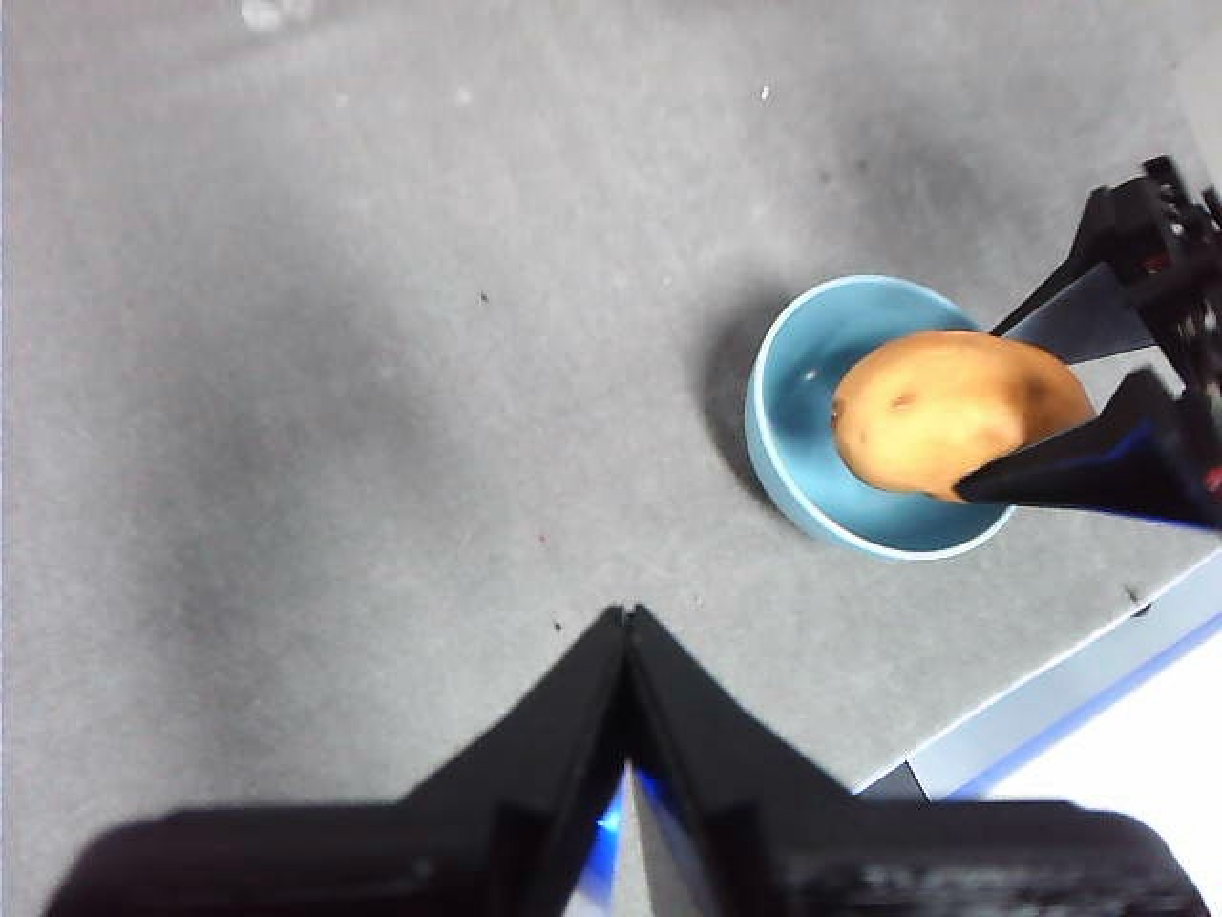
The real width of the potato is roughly 5 cm.
